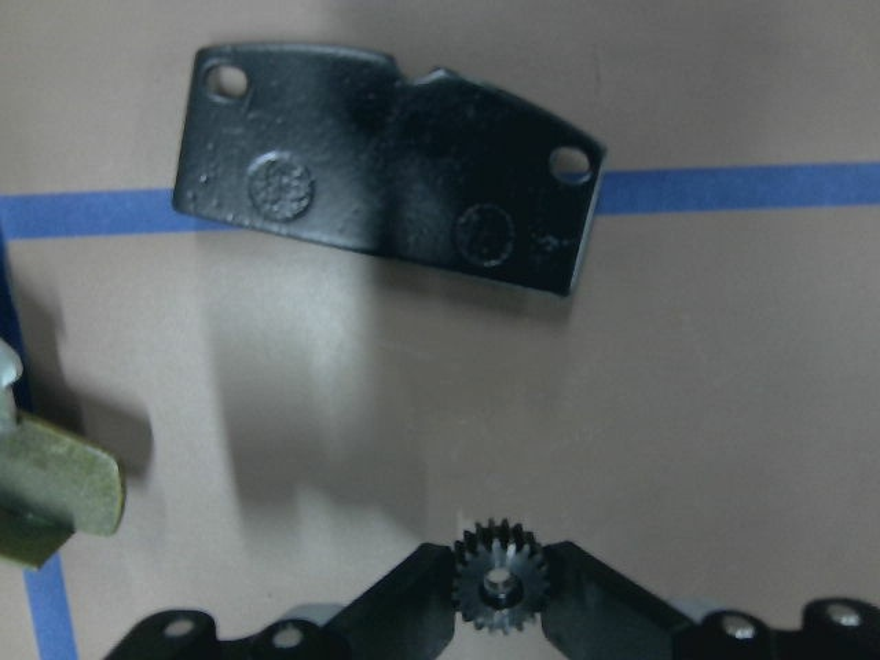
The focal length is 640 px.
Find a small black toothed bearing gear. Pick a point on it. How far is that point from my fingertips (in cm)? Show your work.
Where the fingertips would meet: at (493, 561), depth ≈ 16.0 cm
Small black toothed bearing gear: at (499, 591), depth ≈ 12.8 cm
Forward = object depth − fingertip depth = 12.8 − 16.0 = -3.2 cm
Right of the fingertips ≈ -0.1 cm
Down from the fingertips ≈ -0.5 cm
Total distance = √(forward² + right² + down²) = √((-3.2)² + (-0.1)² + (-0.5)²) = 3.2 cm
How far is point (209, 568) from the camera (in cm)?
16.3
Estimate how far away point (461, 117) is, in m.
0.14
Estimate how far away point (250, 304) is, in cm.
15.0
